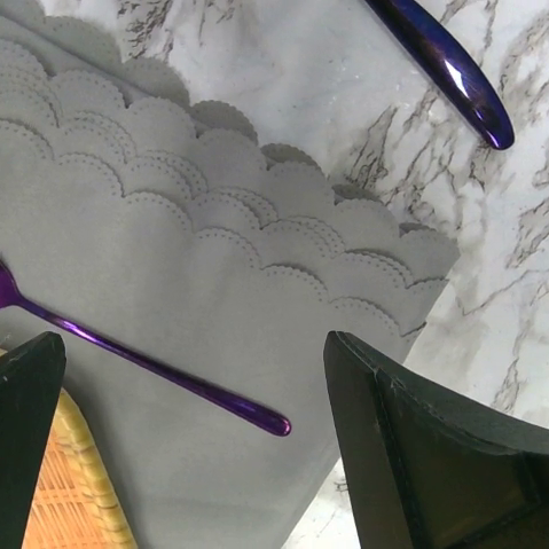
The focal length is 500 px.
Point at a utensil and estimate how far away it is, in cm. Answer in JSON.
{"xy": [432, 47], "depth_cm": 21.9}
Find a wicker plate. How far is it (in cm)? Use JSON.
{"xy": [78, 519], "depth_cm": 26.6}
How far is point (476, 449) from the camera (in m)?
0.065
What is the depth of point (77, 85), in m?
0.217
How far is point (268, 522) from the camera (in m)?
0.270
